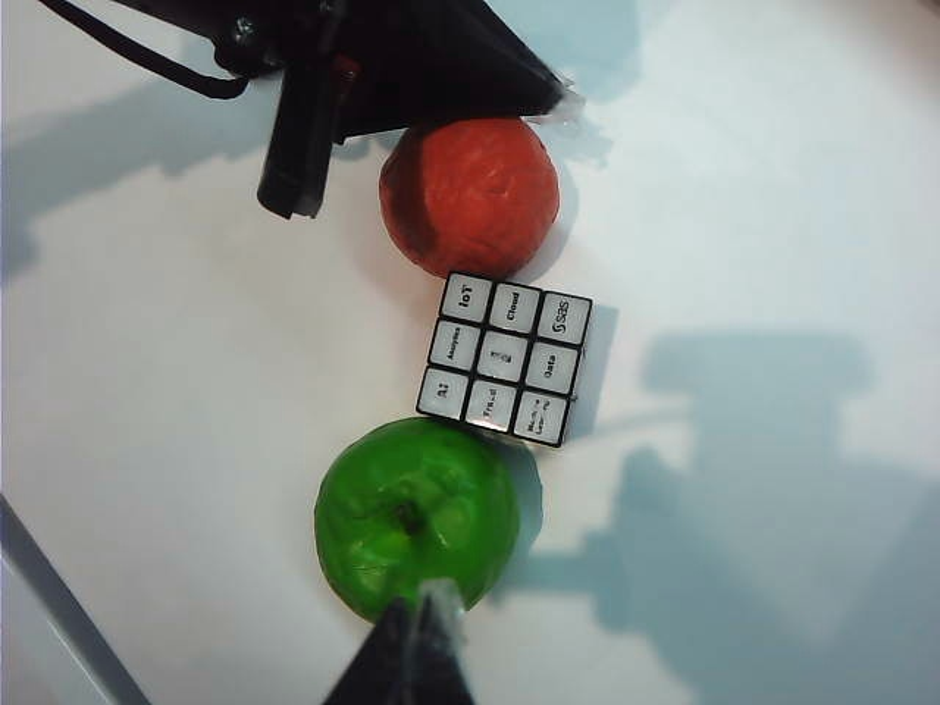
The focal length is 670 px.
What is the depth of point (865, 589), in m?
0.275
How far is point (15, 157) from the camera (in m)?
0.359
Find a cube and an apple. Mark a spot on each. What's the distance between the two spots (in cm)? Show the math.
Cube: at (507, 341), depth ≈ 25.0 cm
Apple: at (416, 507), depth ≈ 23.9 cm
Gap across the image ≈ 6.8 cm
Depth gap = 25.0 - 23.9 = 1.1 cm
Total distance = sqrt(gap across the image^2 + depth gap^2) = sqrt(6.8^2 + 1.1^2) = 6.9 cm
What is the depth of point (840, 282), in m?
0.288
